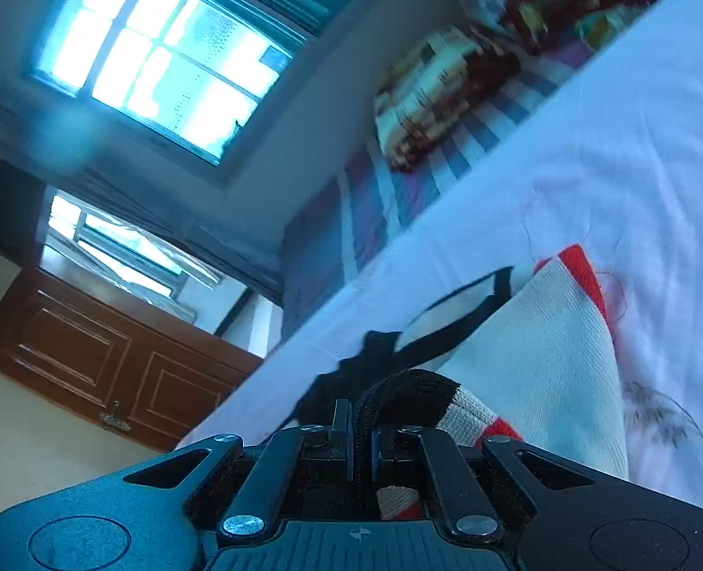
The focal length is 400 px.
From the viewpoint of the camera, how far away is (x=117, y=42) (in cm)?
140.6

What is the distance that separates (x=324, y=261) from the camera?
4.563 ft

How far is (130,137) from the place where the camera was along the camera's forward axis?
163.2cm

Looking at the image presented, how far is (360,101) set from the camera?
1.612 m

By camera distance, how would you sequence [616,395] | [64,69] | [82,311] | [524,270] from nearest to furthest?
[616,395]
[524,270]
[64,69]
[82,311]

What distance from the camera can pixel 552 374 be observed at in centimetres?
20.4

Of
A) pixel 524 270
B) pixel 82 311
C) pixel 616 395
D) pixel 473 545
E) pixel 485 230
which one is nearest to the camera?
pixel 473 545

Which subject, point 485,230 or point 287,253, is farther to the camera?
point 287,253

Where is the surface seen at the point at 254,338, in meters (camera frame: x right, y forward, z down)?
(-0.765, 3.036, 0.414)

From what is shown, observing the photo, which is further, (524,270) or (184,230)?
(184,230)

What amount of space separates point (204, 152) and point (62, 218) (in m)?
2.641

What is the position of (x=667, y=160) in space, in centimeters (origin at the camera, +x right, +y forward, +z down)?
(21.9, 20.2, -9.3)

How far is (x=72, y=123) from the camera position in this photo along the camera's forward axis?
1.487 meters

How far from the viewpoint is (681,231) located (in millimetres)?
178

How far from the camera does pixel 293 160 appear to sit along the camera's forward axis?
177.8cm

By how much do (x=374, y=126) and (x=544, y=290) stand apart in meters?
1.603

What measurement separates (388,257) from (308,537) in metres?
0.412

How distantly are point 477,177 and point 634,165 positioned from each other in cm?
17.6

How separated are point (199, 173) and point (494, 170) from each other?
176.8 centimetres

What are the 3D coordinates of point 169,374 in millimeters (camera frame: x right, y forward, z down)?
(-1150, 2260, 542)

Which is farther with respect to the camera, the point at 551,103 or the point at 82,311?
the point at 82,311

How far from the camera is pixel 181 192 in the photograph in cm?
181.5

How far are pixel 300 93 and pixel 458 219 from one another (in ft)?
4.869
